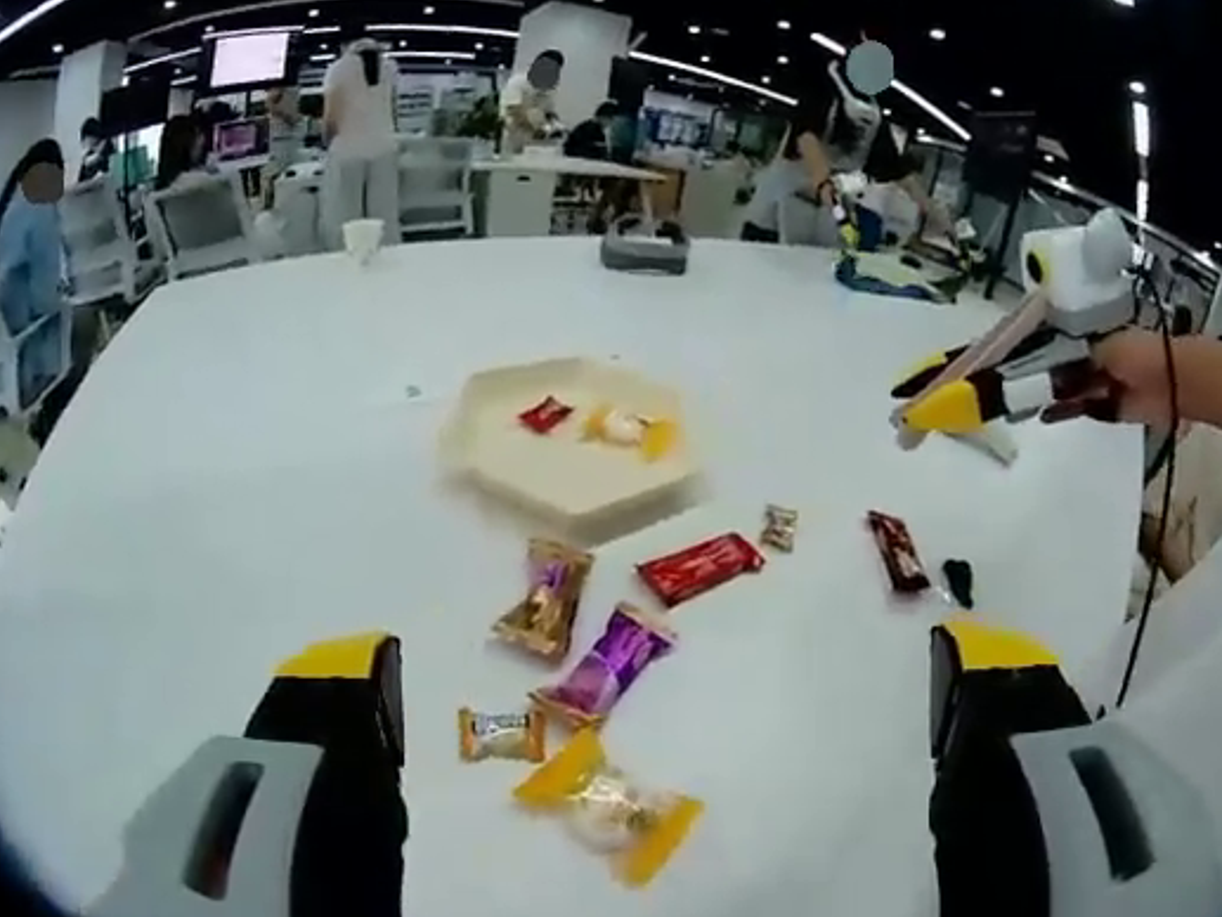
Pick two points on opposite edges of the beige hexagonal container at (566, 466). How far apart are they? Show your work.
Physical size: about 21.1 cm
Edge pixels: (460, 396), (694, 498)
Apparent size = sqrt((694 - 460)^2 + (498 - 396)^2) = 255 px
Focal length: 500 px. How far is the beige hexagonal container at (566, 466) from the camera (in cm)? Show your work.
Depth = focal length * physical size / apparent size = 500 * 21.1 / 255 = 41.4 cm
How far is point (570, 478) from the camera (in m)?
0.373
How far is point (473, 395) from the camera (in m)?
0.413
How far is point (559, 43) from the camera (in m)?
4.436
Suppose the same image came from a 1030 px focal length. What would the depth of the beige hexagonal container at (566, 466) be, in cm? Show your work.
Depth = focal length * physical size / apparent size = 1030 * 21.1 / 255 = 85.2 cm
